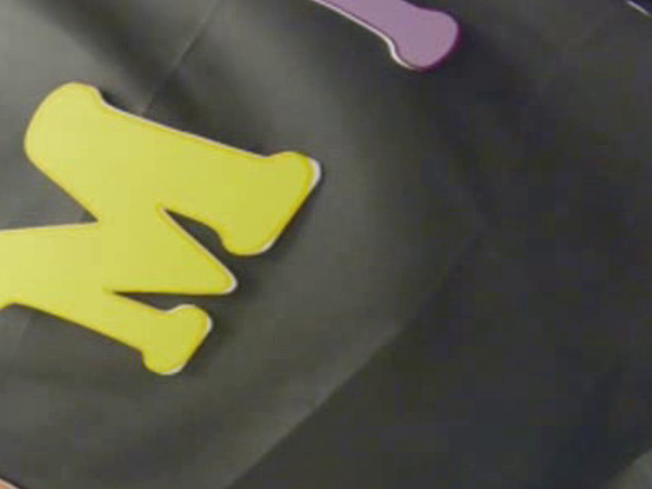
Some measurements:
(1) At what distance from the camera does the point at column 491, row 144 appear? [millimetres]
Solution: Looks like 601 mm.
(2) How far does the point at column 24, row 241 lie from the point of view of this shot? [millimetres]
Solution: The depth is 616 mm.
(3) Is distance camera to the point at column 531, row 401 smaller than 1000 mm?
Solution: Yes.
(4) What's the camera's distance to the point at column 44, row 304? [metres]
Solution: Approximately 0.655 m.
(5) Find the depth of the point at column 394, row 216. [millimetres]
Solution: I'd say 633 mm.
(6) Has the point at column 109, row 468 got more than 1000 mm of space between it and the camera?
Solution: No.
